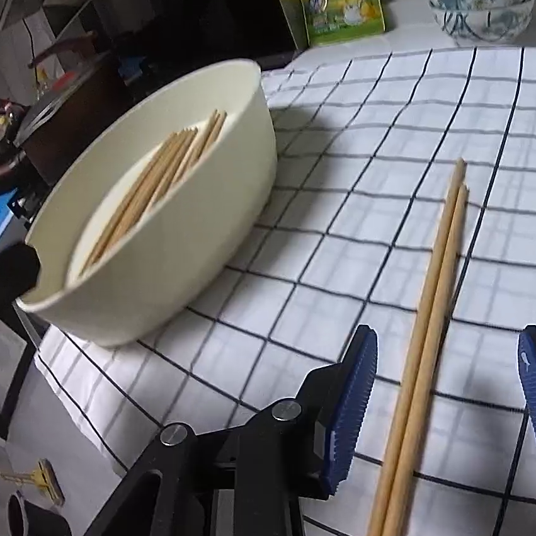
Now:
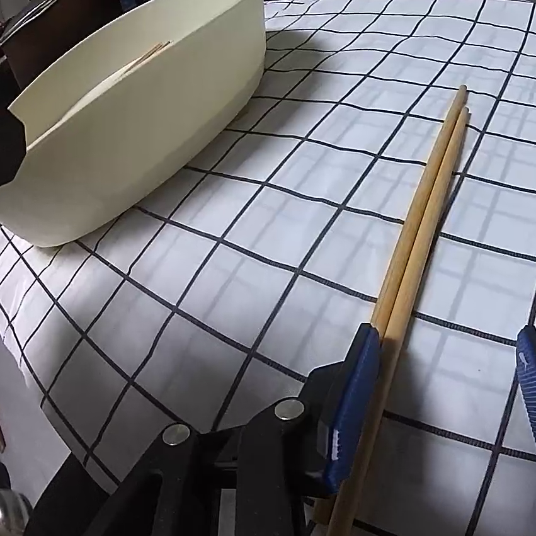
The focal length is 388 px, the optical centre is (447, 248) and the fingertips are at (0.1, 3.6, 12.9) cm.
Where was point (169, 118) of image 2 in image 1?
[202, 233]
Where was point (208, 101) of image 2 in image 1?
[235, 205]
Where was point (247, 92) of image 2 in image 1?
[267, 185]
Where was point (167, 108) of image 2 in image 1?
[198, 226]
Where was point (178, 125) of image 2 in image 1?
[211, 236]
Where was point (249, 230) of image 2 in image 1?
[291, 328]
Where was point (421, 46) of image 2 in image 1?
[420, 114]
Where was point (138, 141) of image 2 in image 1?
[178, 256]
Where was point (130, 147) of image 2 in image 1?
[172, 264]
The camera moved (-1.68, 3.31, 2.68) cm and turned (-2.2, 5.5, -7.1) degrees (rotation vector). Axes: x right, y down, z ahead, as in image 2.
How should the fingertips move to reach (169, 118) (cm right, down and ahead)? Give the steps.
In image 1: (202, 233)
Lens distortion: too large to triangulate
Estimated depth: about 15.6 cm
Right of the camera: about -14.5 cm
Down from the camera: about -6.8 cm
Offset = (right, down, depth) - fingertips = (-14.5, -6.8, 15.6) - (0.1, 3.6, 12.9) = (-14.6, -10.4, 2.7) cm
If I closed now, would that point be between the fingertips? no
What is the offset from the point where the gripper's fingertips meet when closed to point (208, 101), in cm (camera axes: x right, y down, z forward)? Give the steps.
In image 1: (235, 205)
Lens distortion: too large to triangulate
Estimated depth: about 17.9 cm
Right of the camera: about -13.6 cm
Down from the camera: about -8.4 cm
Offset = (right, down, depth) - fingertips = (-13.6, -8.4, 17.9) - (0.1, 3.6, 12.9) = (-13.7, -12.0, 5.0) cm
If I closed now, would that point be between the fingertips? no
